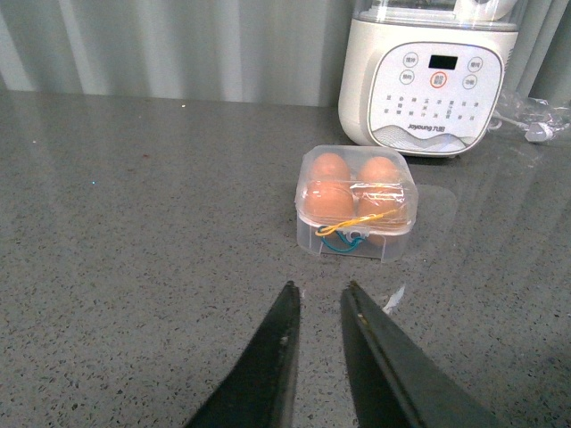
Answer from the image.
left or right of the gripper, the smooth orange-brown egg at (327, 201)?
right
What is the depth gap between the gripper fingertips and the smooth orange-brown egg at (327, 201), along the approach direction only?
0.178 metres
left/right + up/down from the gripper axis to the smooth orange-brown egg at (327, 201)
0.026 metres right and 0.062 metres down
